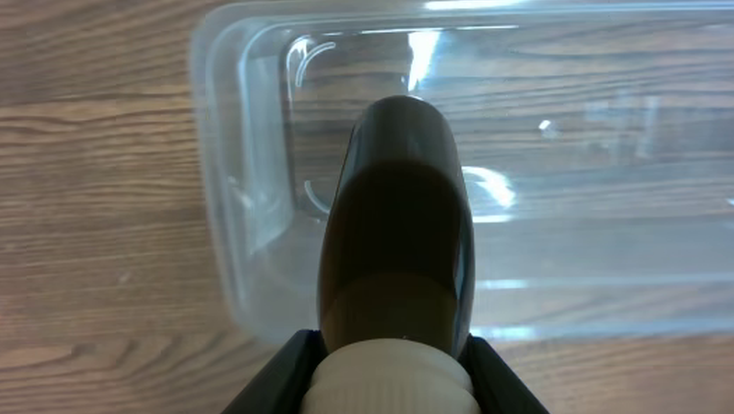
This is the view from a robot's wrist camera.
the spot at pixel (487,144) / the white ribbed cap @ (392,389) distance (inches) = 8.4
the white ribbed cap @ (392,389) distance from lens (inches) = 2.7
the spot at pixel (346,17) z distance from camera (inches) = 9.4
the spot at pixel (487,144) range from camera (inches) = 10.3
